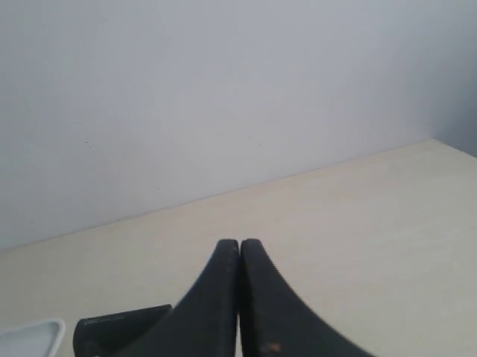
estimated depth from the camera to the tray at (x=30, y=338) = 0.437 m.
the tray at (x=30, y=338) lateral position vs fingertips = 0.242 m left.
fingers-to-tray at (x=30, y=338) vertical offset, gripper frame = 0.275 m down.
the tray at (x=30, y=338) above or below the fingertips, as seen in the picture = Below.
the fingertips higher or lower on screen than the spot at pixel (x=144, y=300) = Higher.
